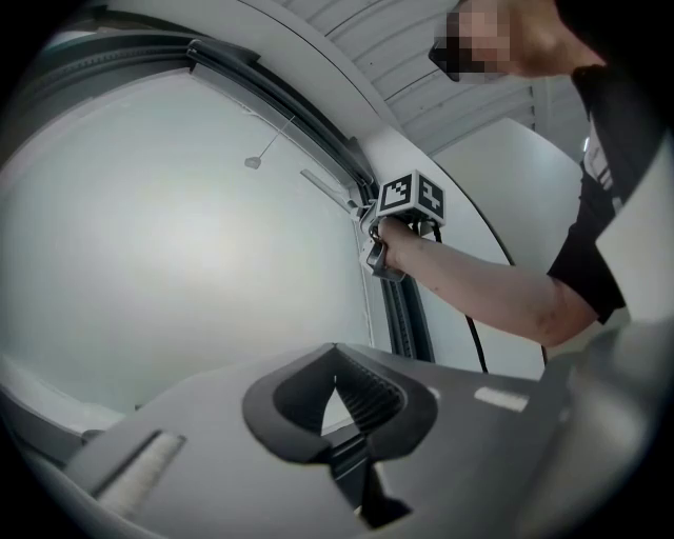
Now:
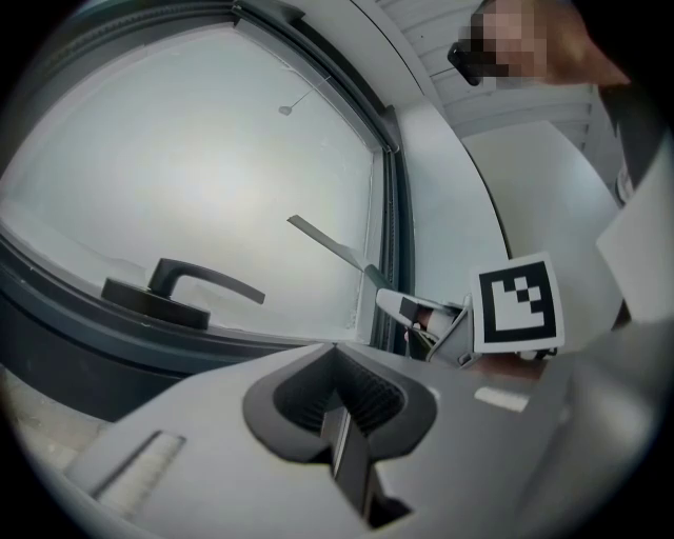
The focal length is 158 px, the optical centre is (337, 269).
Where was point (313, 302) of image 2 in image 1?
hidden
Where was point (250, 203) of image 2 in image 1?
[225, 289]
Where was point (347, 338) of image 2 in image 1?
hidden
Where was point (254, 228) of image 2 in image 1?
[238, 322]
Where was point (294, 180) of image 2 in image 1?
[274, 242]
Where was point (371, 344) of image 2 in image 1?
hidden
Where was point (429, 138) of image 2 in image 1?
[398, 163]
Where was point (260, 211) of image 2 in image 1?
[241, 295]
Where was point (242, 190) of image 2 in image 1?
[212, 272]
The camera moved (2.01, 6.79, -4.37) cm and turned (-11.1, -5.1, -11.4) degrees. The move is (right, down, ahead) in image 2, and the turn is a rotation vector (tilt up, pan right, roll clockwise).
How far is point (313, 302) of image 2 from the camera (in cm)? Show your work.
In image 1: hidden, so can't triangulate
Depth: about 29.2 cm
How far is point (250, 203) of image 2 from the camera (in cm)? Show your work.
In image 1: (225, 289)
Lens distortion: too large to triangulate
Depth: about 21.7 cm
